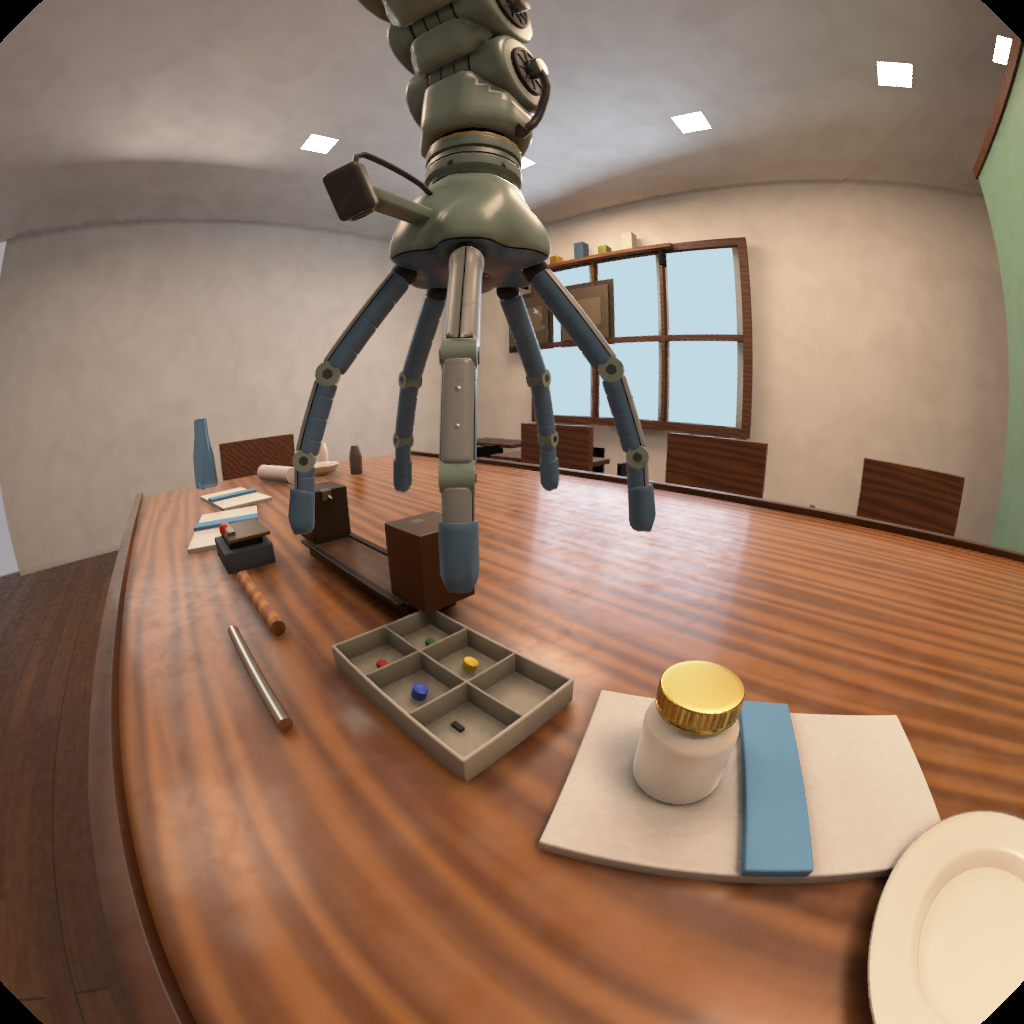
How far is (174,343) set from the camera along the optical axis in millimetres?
3058

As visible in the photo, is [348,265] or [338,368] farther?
[348,265]

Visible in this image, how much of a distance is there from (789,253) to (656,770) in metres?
4.227

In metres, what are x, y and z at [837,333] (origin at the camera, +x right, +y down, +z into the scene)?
(2.792, -1.531, 2.596)

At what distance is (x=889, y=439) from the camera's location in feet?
8.124

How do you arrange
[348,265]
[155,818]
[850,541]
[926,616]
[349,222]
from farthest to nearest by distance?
[348,265] > [349,222] > [850,541] > [926,616] > [155,818]

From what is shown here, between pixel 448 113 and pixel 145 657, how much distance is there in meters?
0.637

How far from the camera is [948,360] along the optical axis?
1.915 metres

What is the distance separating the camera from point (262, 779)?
0.250m

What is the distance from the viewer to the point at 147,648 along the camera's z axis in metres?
0.389

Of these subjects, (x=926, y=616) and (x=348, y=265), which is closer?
(x=926, y=616)

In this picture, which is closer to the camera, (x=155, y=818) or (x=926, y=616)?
(x=155, y=818)

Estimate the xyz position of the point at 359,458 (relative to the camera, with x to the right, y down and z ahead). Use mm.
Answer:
(-632, -222, 1649)

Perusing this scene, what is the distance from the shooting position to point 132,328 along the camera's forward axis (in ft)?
8.725

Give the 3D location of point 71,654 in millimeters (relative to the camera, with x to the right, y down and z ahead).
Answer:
(-2517, 814, 1327)

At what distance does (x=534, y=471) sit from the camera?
1.659 metres

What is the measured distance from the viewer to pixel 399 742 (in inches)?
12.44

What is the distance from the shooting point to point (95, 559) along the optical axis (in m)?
2.654

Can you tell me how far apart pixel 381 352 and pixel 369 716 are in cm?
536.4

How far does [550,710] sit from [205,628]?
18.80 inches

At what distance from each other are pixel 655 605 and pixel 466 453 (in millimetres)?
493

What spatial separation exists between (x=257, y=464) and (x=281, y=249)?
3.158 m

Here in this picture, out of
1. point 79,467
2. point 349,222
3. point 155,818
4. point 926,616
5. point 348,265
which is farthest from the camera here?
point 348,265
